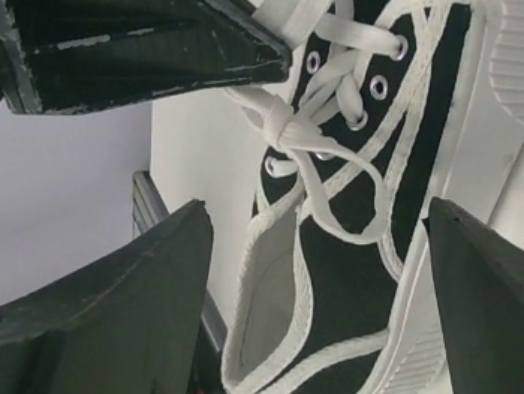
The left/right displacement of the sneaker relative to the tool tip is 3.2 cm to the right.
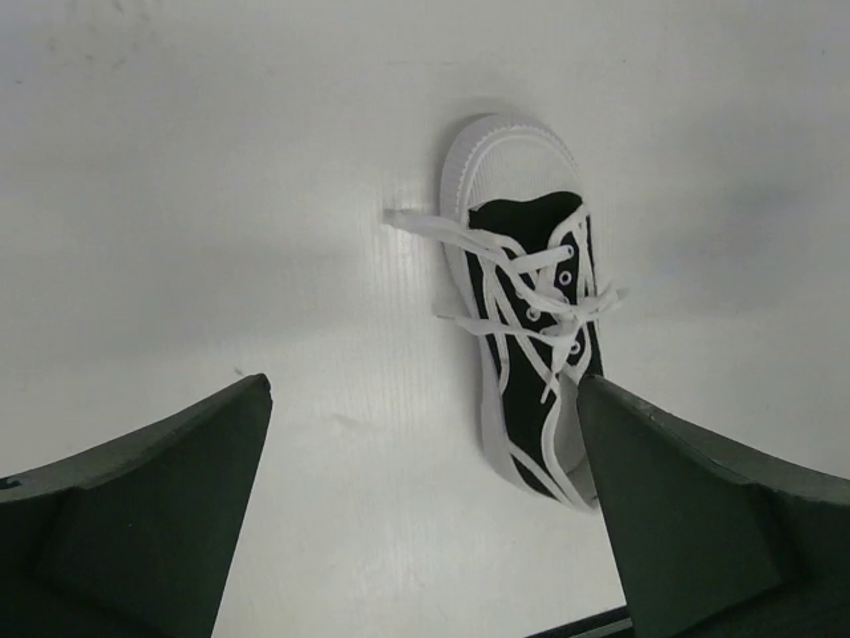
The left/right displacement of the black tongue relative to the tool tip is 6.1 cm to the right.
